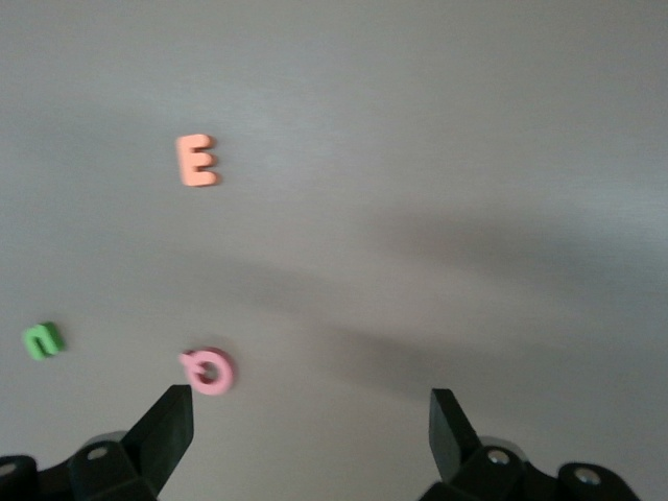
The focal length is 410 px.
Q: Please give distance of the small green letter at 42,340 from the spot at pixel 302,16. Measure in centimeters. Round it. Just the number.
A: 30
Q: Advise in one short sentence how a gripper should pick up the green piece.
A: Close the fingers gently on its opposite outer sides, keeping them low to the surface because the piece is small.
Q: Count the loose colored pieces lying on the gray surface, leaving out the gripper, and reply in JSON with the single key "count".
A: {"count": 3}
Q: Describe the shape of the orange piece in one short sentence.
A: It is shaped like a capital letter E, with three bars sticking out from an upright stem.
